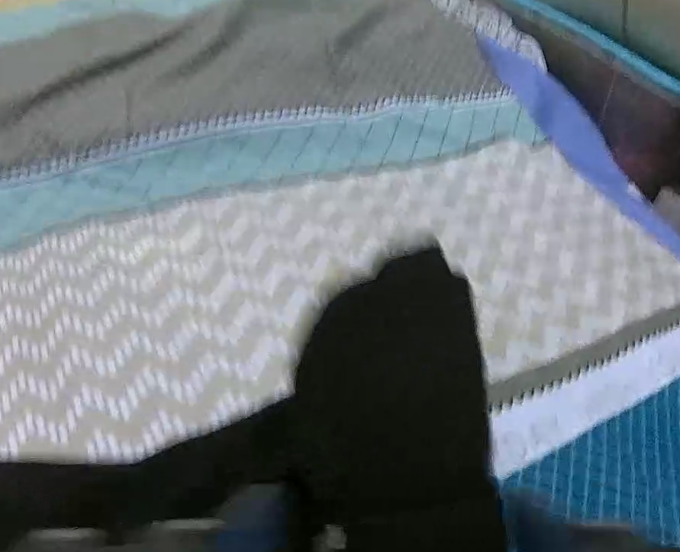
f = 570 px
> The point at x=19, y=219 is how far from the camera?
0.432 meters
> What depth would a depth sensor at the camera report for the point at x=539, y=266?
0.467 meters
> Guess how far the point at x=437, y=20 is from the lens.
0.693 meters
